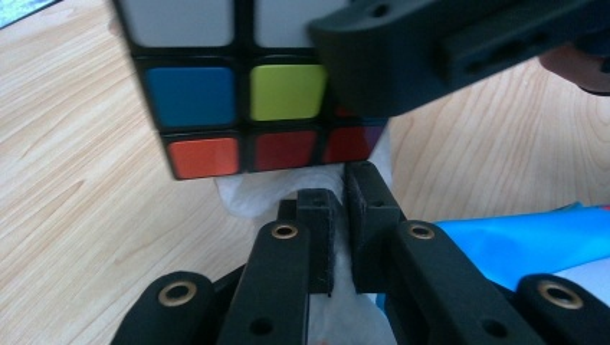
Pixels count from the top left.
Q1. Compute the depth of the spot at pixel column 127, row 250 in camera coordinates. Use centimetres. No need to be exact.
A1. 17 cm from the camera.

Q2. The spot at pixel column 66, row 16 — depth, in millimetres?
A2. About 287 mm from the camera.

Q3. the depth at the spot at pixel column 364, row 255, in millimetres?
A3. I'd estimate 91 mm.

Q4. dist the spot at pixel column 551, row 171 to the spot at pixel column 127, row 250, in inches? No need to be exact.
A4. I'd say 11 in.

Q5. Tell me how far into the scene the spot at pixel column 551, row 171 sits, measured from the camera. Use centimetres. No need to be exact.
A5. Maybe 21 cm.

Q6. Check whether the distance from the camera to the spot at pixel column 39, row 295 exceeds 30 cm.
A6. no

